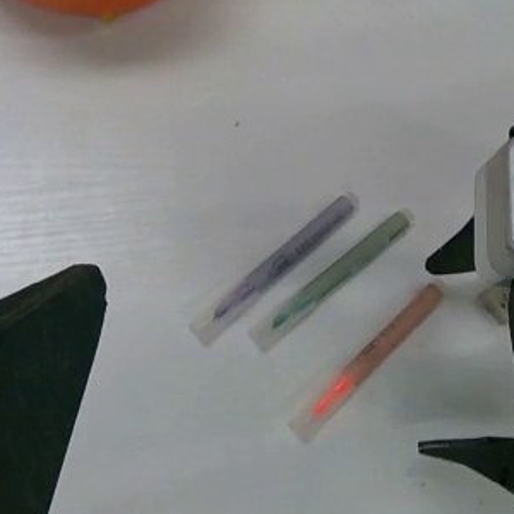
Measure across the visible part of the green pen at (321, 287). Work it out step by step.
Real size ≈ 11.5 cm
Opposite edges: (256, 342), (409, 215)
Size in pixels = sqrt((409 - 256)^2 + (342 - 215)^2) = 199 px
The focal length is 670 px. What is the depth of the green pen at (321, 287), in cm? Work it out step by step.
Depth = focal length * real size / size in pixels = 670 * 11.5 / 199 = 38.7 cm
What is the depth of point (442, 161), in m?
0.420
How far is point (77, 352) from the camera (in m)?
0.136
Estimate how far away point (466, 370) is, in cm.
38.0
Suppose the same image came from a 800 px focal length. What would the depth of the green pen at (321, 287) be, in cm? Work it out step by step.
Depth = focal length * real size / size in pixels = 800 * 11.5 / 199 = 46.2 cm
